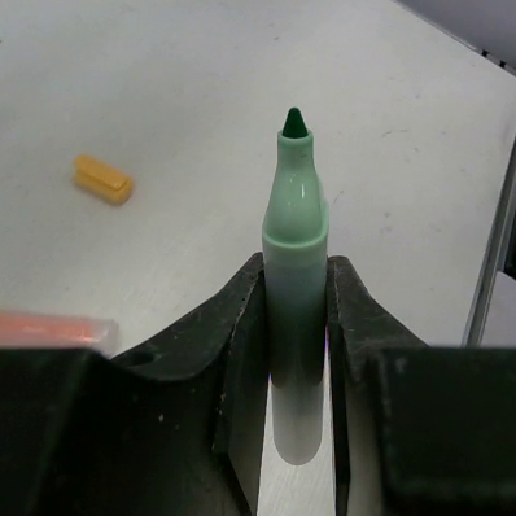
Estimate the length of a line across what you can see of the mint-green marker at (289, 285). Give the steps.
True span ≈ 1.3 cm
Endpoints: (266, 285), (324, 285)
Apparent span = 324 − 266 = 58 px
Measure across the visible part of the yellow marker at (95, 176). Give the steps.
True span ≈ 4.6 cm
Endpoints: (73, 165), (130, 194)
Apparent span = √((130 − 73)² + (194 − 165)²) = 64 px
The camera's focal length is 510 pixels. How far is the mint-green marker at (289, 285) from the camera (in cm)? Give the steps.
Depth = focal length × true span / apparent span = 510 × 1.3 / 58 = 11.4 cm
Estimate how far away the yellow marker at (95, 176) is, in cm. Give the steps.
Depth = focal length × true span / apparent span = 510 × 4.6 / 64 = 36.7 cm
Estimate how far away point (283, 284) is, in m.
0.115
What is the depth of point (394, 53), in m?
0.624
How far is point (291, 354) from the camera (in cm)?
12.3
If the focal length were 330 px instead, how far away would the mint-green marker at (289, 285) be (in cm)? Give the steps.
Depth = focal length × true span / apparent span = 330 × 1.3 / 58 = 7.4 cm
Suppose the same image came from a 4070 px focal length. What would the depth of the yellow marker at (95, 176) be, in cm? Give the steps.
Depth = focal length × true span / apparent span = 4070 × 4.6 / 64 = 292.5 cm
